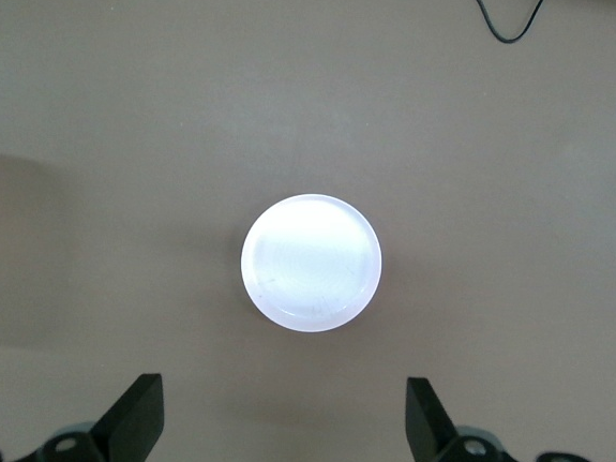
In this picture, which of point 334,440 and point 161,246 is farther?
point 334,440

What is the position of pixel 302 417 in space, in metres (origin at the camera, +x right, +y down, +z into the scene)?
(-0.008, 0.269, 0.592)

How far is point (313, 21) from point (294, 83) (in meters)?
0.08

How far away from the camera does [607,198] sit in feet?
1.85

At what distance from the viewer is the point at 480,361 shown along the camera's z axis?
23.15 inches

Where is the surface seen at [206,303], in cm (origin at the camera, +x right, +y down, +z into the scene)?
(-14.0, 10.0, 57.1)

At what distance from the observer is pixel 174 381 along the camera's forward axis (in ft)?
1.91

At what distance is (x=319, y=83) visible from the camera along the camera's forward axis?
0.54 metres

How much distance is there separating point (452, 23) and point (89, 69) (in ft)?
1.54

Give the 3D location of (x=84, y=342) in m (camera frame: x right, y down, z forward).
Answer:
(-0.310, 0.155, 0.574)

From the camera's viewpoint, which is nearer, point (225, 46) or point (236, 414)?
point (225, 46)

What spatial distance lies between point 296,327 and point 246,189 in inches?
7.77

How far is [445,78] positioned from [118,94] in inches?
16.71

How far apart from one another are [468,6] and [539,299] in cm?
40.8

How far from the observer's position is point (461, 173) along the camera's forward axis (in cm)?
55.6

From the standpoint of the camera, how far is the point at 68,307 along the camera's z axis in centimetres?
56.8

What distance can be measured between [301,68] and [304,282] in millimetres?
281

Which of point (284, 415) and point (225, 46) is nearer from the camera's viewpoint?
point (225, 46)

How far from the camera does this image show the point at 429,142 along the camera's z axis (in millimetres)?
551

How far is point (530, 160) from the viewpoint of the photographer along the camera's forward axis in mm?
556

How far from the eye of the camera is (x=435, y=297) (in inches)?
22.65
